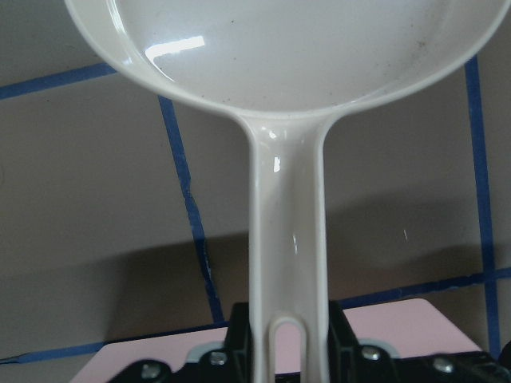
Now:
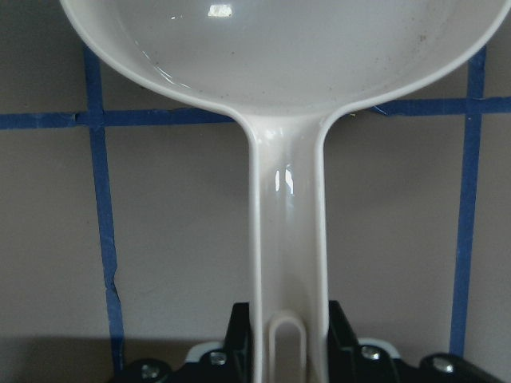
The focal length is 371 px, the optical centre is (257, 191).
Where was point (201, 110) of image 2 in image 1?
hidden
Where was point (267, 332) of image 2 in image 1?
moved
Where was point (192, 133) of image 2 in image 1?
hidden
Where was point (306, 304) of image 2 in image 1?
moved
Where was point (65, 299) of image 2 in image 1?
[152, 214]
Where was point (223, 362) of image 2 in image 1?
on the gripper
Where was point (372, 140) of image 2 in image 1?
hidden
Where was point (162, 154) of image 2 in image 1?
hidden
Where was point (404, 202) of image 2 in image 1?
hidden
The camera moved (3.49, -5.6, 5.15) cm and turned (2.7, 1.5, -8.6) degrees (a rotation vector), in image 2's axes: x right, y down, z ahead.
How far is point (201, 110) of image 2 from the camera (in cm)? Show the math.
In image 1: hidden, so can't triangulate
Depth ~ 23.6 cm
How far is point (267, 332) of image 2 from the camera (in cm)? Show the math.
In image 1: it moved, so can't triangulate
Depth ~ 13.2 cm
